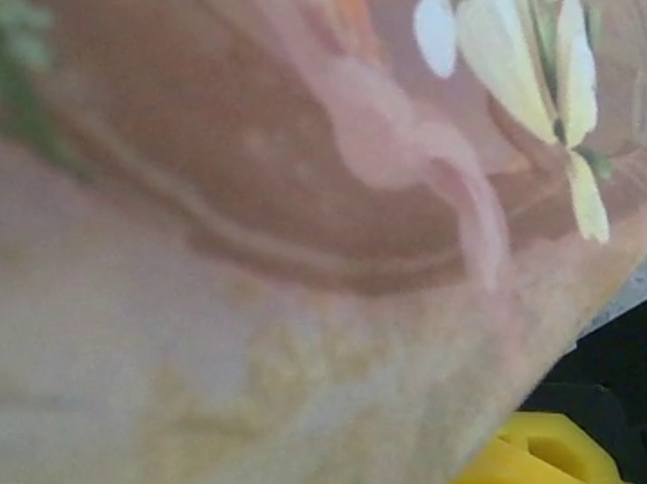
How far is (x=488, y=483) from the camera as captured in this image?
0.233 feet

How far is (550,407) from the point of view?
138 mm

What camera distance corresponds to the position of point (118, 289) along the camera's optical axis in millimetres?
42

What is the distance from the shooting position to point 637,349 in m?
0.158

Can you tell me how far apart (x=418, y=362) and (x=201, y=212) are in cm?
2.4

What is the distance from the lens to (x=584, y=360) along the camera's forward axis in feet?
0.549

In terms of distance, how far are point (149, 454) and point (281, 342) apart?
0.011 m

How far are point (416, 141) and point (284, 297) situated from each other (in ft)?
0.061

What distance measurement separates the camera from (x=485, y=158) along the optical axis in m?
0.067

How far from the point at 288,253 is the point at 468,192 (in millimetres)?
22

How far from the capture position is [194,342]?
4.5cm

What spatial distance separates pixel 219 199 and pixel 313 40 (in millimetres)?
14

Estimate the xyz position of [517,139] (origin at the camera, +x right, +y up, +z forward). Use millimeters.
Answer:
(20, 10, 71)

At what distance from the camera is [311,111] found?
5.1 cm

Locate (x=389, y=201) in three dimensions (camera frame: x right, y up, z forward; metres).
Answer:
(0.005, 0.003, 0.057)

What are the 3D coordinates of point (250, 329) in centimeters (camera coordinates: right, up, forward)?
(-0.5, -0.6, 4.8)

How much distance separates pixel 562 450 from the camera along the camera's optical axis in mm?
132
